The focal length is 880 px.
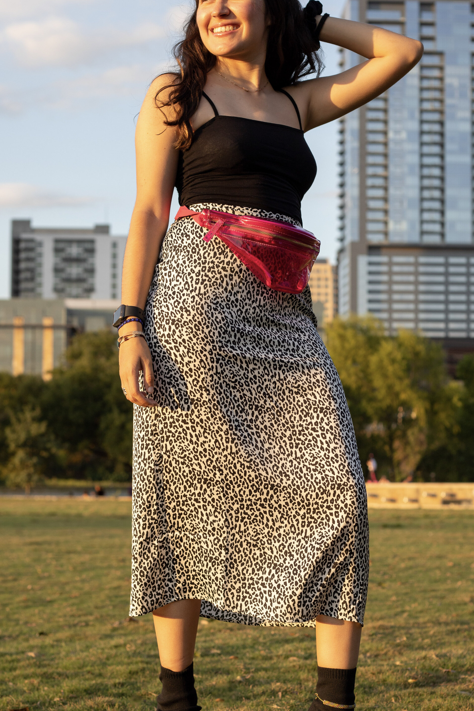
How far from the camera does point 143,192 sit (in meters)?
2.74

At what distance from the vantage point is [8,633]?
5186mm

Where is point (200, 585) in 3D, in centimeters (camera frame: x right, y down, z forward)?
(-11, 67, 257)

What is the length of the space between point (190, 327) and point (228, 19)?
3.14ft

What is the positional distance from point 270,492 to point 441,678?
65.9 inches

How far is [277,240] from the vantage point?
2627 millimetres

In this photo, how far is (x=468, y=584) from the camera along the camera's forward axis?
7147mm

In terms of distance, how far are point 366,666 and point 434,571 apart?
4.62 m

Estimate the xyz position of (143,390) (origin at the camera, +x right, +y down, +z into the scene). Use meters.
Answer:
(-0.27, 0.10, 2.58)

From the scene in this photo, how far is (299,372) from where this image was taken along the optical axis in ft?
8.41

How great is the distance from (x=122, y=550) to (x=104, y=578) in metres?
3.45

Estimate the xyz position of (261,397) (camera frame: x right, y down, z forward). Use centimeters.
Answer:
(7, 12, 256)

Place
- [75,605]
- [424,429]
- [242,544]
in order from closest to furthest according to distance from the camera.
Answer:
[242,544] → [75,605] → [424,429]

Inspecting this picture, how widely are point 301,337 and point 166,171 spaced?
667 mm

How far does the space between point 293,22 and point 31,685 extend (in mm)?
2770

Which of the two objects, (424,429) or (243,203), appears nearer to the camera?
(243,203)

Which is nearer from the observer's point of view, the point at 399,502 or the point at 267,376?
the point at 267,376

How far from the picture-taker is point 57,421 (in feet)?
182

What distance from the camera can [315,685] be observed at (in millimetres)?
3544

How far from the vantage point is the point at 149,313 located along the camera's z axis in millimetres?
2687

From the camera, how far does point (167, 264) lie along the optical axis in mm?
2685

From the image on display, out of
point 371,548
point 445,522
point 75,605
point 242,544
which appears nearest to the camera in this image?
point 242,544

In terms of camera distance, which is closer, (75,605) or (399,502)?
(75,605)
